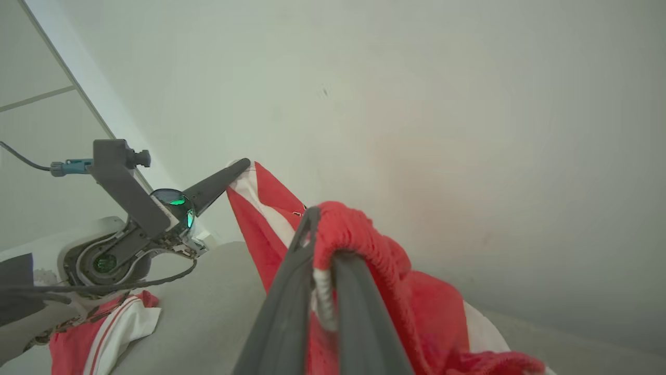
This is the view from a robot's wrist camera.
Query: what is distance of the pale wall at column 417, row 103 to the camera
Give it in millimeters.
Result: 305 mm
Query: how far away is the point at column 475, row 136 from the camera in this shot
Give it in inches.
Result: 11.1 in
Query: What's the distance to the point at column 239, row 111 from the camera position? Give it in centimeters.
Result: 54.0 cm
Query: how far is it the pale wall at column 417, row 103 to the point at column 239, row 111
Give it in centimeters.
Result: 39.1 cm
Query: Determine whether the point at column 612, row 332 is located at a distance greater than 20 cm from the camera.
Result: yes
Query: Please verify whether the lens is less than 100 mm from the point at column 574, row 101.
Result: no
